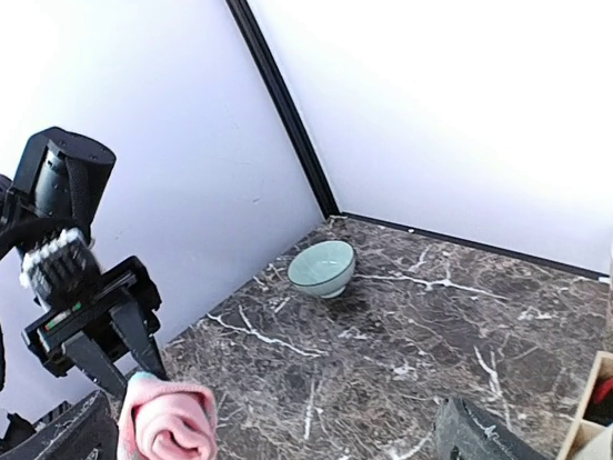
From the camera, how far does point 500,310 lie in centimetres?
44.8

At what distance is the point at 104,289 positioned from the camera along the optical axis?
22.6 cm

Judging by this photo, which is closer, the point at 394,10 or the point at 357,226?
the point at 394,10

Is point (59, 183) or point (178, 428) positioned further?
point (59, 183)

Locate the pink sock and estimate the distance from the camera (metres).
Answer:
(167, 432), 0.147 metres

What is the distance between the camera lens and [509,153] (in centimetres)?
46.3

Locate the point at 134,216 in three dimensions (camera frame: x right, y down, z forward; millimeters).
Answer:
(-311, -25, 643)

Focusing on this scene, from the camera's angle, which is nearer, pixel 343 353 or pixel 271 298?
pixel 343 353

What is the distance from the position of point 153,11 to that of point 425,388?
0.753 metres

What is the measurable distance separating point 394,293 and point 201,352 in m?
0.334

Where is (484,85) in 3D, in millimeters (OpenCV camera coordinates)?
(233, -185, 433)

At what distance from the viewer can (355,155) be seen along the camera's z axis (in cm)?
72.5

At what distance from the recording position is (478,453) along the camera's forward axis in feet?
0.245

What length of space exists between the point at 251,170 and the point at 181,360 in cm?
40.1

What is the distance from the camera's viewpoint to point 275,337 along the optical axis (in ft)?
1.901

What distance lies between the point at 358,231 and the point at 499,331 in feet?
1.228

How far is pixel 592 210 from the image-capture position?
15.72 inches

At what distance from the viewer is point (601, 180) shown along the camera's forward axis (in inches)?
14.56
